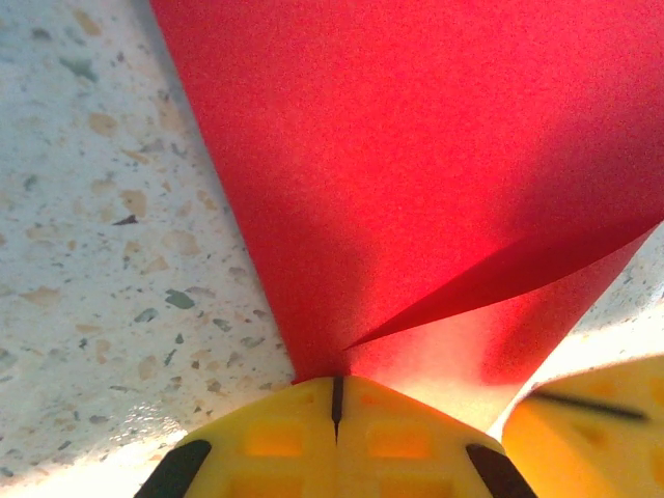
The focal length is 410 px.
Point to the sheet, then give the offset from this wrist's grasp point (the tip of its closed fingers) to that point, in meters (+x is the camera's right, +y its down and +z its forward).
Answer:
[415, 156], offset (0.014, -0.051, -0.021)

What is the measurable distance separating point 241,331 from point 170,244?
2.2cm

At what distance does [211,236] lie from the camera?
2.57 inches

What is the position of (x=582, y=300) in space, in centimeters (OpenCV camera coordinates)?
(7.2, 1.5, 11.5)

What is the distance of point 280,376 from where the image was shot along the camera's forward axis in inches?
3.32

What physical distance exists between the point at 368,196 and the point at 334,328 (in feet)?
0.093

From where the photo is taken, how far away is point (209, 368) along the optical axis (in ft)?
0.251

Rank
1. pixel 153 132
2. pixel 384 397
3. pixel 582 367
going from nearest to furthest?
1. pixel 153 132
2. pixel 384 397
3. pixel 582 367

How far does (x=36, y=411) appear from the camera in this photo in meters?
0.067

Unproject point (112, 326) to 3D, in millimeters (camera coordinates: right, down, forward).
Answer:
(-36, 13, 65)

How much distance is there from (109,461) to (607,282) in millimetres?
132

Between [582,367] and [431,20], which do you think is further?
[582,367]

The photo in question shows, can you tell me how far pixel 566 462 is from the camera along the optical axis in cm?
7.5

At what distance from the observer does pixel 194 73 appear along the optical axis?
0.053 metres

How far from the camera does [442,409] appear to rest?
0.111m

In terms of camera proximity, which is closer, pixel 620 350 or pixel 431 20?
pixel 431 20

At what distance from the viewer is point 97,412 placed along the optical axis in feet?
0.234

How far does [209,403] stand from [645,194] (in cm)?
11.8
